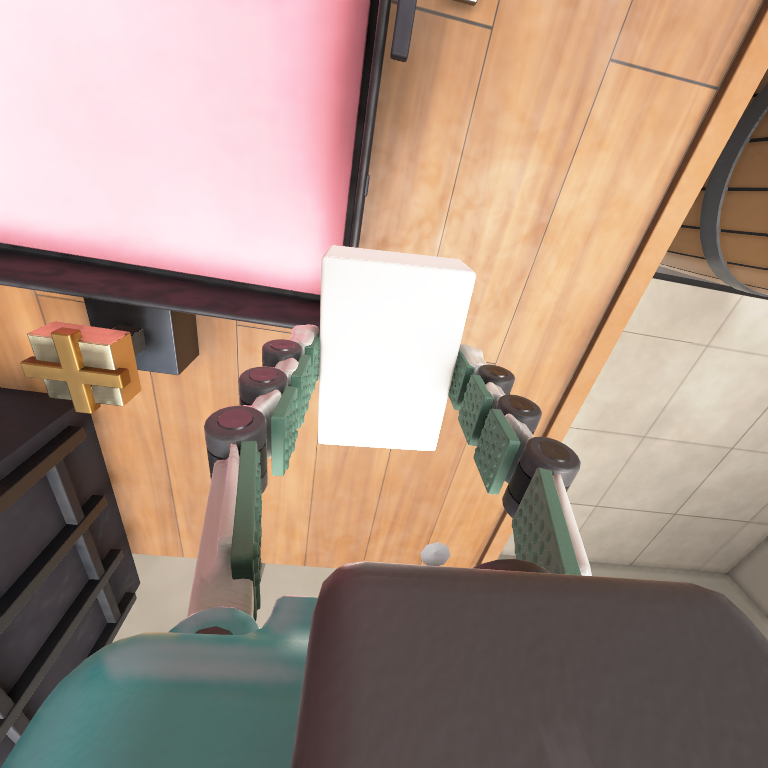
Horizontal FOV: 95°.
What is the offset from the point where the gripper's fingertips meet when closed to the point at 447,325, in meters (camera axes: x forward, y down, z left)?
(-0.006, -0.020, -0.025)

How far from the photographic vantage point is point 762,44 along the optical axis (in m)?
0.324

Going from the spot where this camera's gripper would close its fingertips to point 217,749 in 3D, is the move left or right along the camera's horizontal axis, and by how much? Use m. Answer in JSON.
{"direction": "left", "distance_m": 0.016}

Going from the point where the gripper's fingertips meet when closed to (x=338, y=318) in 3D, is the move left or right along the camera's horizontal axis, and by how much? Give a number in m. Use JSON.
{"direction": "left", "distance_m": 0.020}

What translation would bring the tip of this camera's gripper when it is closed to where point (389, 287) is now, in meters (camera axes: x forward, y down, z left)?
(-0.015, -0.033, -0.001)

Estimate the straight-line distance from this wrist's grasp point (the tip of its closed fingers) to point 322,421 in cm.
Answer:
4.1

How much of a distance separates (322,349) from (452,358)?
0.056 meters

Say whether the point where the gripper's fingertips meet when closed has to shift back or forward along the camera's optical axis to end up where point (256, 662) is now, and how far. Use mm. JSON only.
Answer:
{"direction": "back", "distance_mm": 114}

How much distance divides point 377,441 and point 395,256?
8.7 cm

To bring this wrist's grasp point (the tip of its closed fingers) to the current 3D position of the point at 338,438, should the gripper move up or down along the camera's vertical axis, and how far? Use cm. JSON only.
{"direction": "down", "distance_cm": 3.1}

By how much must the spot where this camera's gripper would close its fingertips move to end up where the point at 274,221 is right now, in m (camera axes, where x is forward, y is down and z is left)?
(0.235, -0.176, 0.123)

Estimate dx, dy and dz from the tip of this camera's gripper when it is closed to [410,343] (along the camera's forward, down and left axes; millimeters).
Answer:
(-3, -13, -10)

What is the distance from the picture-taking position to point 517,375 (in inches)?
20.04

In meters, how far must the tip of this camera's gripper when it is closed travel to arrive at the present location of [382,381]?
0.007

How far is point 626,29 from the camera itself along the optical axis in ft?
1.065

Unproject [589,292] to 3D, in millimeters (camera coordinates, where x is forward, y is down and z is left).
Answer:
(450, -119, -267)

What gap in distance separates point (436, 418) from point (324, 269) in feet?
0.276

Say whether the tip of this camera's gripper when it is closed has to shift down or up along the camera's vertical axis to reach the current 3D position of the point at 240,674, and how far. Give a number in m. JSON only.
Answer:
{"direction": "down", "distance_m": 0.033}

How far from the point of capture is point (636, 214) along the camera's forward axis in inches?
15.95

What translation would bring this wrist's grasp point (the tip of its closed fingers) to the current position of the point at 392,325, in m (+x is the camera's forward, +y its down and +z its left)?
(-0.007, -0.020, -0.002)
